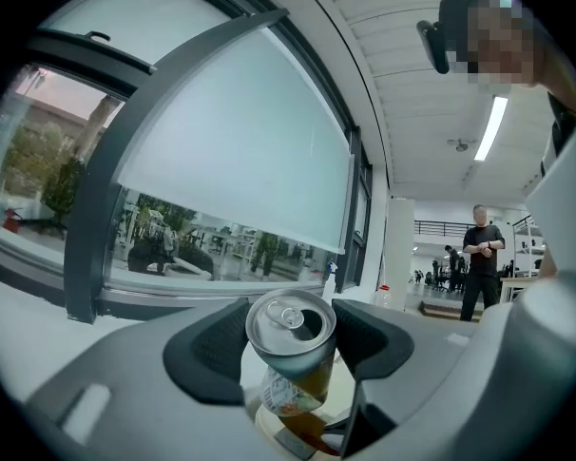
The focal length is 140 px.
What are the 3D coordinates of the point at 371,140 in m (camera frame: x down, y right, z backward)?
(-1.440, 1.316, -1.855)

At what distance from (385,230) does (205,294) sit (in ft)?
8.01

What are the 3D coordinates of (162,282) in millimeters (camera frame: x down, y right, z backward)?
(184, -444, -393)

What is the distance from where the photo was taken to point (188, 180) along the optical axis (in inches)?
16.21

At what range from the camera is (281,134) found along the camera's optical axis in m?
0.71

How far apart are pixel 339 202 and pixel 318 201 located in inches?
17.24

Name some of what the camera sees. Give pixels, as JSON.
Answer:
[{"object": "can", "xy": [291, 343]}]

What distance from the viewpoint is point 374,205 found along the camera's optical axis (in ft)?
7.15

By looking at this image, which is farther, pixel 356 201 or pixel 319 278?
pixel 356 201

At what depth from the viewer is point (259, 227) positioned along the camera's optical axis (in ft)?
2.16

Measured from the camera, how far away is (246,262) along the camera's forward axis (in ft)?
2.23

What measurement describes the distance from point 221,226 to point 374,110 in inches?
90.10

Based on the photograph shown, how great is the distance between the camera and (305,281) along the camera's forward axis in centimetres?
110.2

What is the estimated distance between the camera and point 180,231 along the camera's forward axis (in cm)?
44.0

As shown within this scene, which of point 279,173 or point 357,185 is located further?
point 357,185

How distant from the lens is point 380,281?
1924mm

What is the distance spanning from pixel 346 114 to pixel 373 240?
1859 mm

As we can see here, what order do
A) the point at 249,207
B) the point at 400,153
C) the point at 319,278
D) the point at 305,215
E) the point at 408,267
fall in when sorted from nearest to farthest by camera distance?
the point at 249,207 < the point at 305,215 < the point at 319,278 < the point at 408,267 < the point at 400,153
